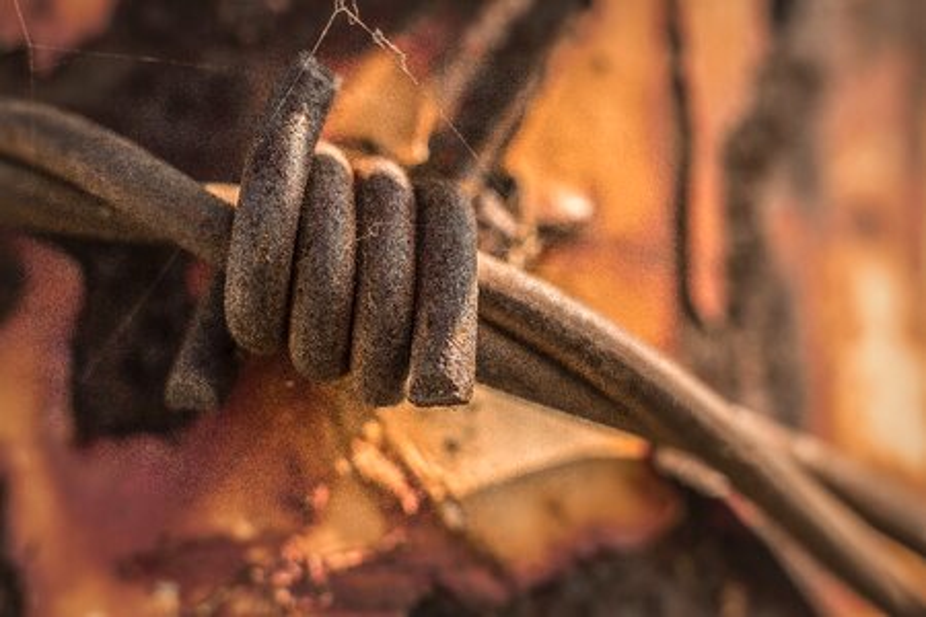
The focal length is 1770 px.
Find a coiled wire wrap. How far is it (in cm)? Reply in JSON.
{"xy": [336, 268], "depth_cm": 5.9}
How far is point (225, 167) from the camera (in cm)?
6.5
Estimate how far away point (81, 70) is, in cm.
6.9
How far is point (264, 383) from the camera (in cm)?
6.4
